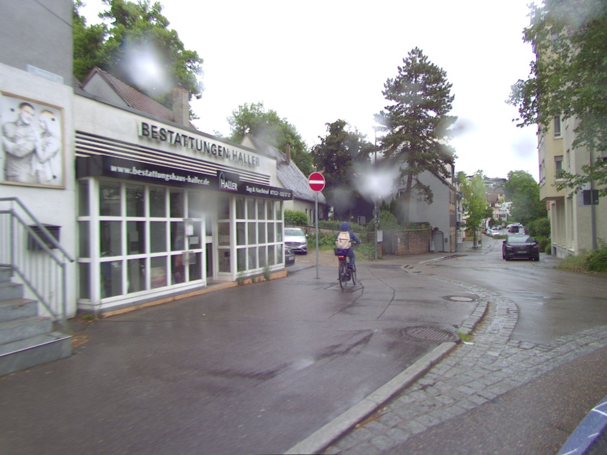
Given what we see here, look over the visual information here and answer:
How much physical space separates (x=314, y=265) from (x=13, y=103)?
40.0 feet

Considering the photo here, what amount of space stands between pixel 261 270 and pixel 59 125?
6.15 meters

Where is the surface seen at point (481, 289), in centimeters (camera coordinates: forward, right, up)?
(989, 466, -157)

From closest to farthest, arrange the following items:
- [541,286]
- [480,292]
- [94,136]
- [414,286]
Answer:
[94,136], [480,292], [414,286], [541,286]

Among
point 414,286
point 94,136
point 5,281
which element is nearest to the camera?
point 5,281

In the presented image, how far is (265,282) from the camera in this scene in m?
10.2

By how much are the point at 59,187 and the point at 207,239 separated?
403 centimetres

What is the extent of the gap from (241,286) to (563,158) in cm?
2381

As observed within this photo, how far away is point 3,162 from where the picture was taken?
5.22 m

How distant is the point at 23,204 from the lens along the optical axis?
5.49m

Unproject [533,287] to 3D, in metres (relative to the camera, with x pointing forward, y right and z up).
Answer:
(10.01, 6.07, -1.53)

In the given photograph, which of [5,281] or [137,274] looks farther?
[137,274]

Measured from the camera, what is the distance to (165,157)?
8192 millimetres

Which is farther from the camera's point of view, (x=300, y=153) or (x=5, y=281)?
(x=300, y=153)

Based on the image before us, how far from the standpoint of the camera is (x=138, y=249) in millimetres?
7661

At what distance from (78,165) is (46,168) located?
1.51 feet

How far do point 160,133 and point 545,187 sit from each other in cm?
2749

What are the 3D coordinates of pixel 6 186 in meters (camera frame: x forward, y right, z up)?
(5.28, -4.19, 0.56)

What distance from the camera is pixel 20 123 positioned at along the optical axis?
214 inches

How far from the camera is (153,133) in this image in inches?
302

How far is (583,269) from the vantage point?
1470cm

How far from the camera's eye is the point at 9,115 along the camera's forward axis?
5310mm
